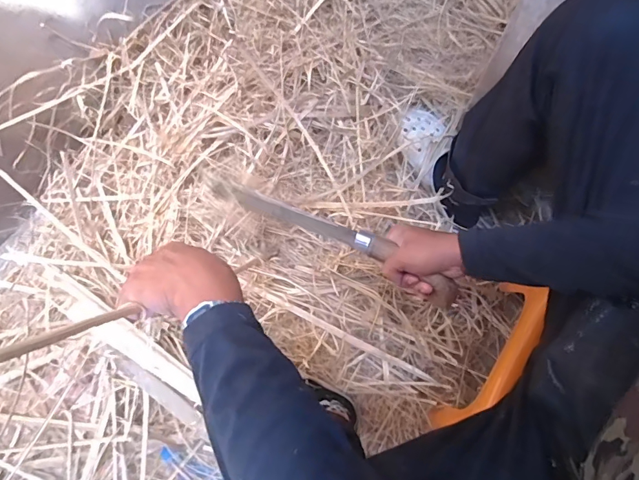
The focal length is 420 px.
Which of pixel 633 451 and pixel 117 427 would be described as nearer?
pixel 633 451

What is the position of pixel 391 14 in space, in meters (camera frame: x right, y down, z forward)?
(0.151, -0.471, 0.875)

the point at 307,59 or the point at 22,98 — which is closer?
the point at 22,98

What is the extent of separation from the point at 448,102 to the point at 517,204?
0.797 ft

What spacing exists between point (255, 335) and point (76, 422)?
0.652 meters

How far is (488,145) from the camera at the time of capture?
0.579m

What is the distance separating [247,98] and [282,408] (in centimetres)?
64.9

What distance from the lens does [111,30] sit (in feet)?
2.536

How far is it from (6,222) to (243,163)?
1.623 ft

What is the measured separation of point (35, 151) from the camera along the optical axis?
2.629 ft

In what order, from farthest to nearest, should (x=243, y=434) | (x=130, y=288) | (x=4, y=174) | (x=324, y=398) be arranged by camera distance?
1. (x=4, y=174)
2. (x=324, y=398)
3. (x=130, y=288)
4. (x=243, y=434)

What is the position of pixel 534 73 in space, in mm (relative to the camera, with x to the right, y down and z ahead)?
(236, -183, 450)

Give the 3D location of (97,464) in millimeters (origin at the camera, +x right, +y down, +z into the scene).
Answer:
(-382, 388, 754)

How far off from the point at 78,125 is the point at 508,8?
35.29 inches

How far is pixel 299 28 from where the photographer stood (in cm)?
82.7

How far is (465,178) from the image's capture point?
26.10 inches

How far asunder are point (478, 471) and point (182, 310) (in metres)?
0.298

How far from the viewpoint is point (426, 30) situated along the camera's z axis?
859 mm

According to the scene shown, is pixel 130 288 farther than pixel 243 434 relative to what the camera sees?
Yes

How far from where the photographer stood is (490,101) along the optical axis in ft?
1.945

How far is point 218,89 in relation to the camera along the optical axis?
2.638 ft

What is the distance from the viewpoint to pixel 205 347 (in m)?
0.320

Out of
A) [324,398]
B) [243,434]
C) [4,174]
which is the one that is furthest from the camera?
[4,174]
